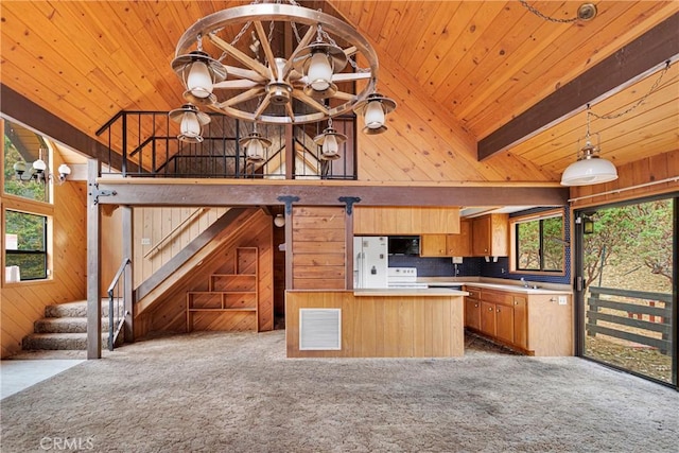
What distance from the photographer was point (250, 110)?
23.3 feet

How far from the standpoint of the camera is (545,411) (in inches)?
121

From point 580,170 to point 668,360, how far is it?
2929 millimetres

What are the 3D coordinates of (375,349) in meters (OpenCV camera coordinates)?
(0.47, 1.63, 4.67)

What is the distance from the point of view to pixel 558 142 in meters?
4.14

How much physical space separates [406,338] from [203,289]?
4.04 metres

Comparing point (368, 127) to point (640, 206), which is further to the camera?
point (640, 206)

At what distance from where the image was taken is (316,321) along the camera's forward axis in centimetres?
467

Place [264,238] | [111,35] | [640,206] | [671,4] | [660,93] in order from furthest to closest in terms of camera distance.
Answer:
1. [264,238]
2. [640,206]
3. [111,35]
4. [660,93]
5. [671,4]

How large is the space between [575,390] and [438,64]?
390 centimetres

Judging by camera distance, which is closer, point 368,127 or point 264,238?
point 368,127

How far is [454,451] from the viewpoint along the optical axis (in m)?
2.45

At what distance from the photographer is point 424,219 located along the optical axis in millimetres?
4992

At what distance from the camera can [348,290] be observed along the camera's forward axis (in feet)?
15.5

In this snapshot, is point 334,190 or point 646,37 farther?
point 334,190

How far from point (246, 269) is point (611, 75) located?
5.97 metres

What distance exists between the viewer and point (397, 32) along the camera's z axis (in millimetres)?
4461

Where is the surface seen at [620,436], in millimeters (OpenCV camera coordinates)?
(2107, 1577, 2646)

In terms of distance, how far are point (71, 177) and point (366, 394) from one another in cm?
608

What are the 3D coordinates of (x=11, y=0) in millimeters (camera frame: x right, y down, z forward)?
(-2607, -1794, 2799)

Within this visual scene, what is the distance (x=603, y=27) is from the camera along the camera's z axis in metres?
2.71

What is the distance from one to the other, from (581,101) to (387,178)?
2.34 metres

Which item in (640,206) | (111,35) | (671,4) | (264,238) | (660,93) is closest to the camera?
(671,4)
